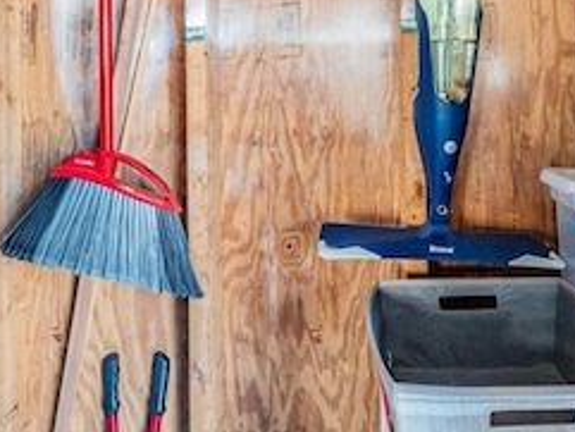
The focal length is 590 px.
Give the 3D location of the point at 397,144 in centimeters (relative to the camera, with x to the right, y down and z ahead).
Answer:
(21, -14, 112)

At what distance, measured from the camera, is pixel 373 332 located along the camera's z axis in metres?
0.86

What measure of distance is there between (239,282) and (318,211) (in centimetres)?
21

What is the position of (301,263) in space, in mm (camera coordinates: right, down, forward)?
(31, 80, 1184)

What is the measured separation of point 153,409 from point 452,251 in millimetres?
633

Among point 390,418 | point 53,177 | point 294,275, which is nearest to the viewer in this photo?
point 390,418

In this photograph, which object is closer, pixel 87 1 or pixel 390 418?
pixel 390 418

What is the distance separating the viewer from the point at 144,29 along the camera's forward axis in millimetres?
1066

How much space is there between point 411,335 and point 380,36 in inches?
21.1

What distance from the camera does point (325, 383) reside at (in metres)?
1.22

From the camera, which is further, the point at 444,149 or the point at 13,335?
the point at 13,335

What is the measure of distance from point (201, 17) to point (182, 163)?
29 cm

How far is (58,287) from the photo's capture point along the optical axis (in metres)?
1.23

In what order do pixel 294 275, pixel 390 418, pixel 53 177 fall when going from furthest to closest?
pixel 294 275
pixel 53 177
pixel 390 418

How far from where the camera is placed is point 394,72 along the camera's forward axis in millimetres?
1099

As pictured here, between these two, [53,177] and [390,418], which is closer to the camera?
[390,418]

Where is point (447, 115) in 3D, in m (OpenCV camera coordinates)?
(0.27, -0.17, 0.96)

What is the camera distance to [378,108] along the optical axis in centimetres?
112

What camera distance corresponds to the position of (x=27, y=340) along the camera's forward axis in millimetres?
1206

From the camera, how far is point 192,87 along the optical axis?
1.05 m

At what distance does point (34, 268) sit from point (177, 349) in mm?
312

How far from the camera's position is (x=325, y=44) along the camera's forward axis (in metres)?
1.10

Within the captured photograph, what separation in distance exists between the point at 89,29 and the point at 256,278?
0.59 metres
